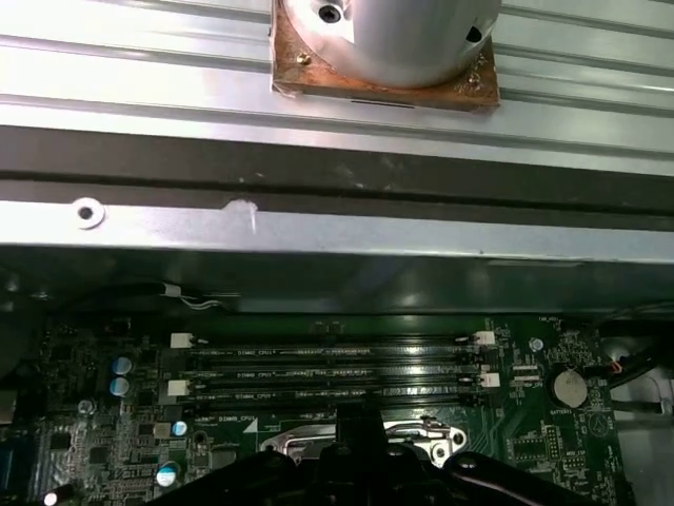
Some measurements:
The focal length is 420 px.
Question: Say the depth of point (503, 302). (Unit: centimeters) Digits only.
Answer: 19.5

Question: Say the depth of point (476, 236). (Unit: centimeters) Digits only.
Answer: 7.4

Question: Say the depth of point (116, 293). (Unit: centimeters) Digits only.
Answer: 14.9

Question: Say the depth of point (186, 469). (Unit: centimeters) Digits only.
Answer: 18.6

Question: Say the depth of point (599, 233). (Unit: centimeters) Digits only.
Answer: 7.9

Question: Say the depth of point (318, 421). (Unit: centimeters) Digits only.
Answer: 20.1

